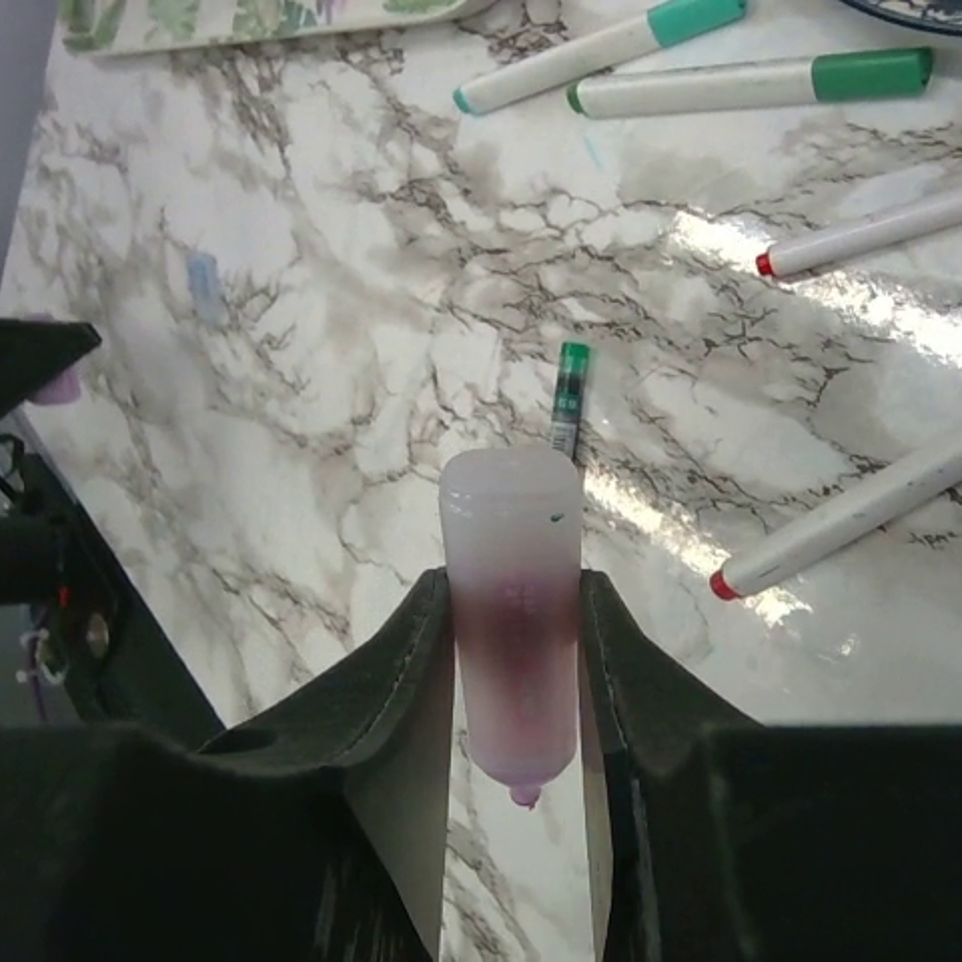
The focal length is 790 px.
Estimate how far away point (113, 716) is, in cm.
51.5
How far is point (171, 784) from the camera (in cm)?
4.2
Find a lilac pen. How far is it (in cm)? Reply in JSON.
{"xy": [510, 502], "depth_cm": 12.6}
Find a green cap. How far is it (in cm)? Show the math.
Pixel: (864, 75)
Endpoints: (812, 79), (930, 70)
Size in the image = sqrt((930 - 812)^2 + (79 - 70)^2) = 118 px
Real size ≈ 3.2 cm
Depth = focal length * real size / size in the image = 790 * 3.2 / 118 = 21.4 cm
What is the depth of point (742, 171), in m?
0.25
